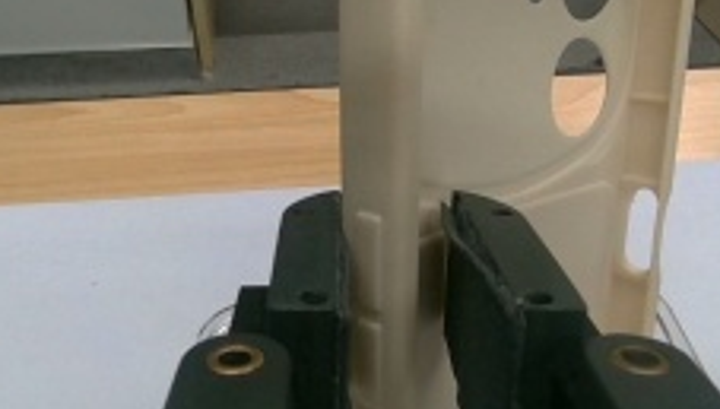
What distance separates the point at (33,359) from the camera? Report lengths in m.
0.216 metres
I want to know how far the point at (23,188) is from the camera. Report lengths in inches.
12.0 inches
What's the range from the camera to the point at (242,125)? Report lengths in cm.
34.1 centimetres
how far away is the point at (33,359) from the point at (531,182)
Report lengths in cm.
17.1 centimetres
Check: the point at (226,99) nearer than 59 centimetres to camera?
Yes
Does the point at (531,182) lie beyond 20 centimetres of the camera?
No
